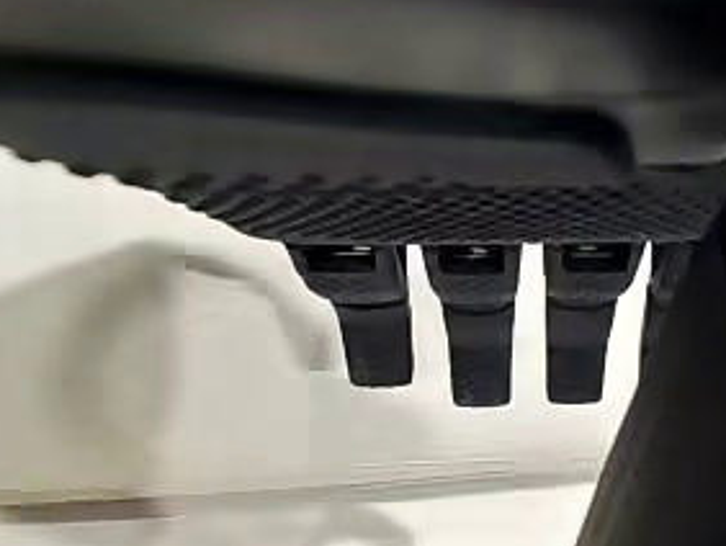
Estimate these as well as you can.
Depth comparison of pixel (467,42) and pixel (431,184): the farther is pixel (431,184).
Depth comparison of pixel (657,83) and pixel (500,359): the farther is pixel (500,359).
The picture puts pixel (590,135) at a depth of 6.4 centimetres.
